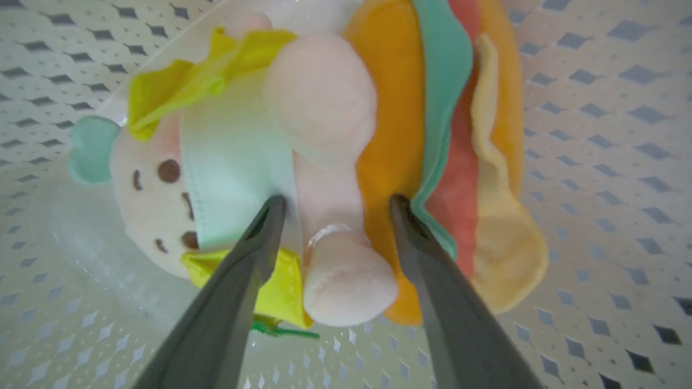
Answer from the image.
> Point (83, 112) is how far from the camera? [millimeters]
124 mm.
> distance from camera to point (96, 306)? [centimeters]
15.1 cm.
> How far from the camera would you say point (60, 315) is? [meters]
0.136 m.
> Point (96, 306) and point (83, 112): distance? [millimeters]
112 mm.
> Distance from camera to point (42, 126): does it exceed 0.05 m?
Yep.
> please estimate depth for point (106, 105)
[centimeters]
12.8 cm.
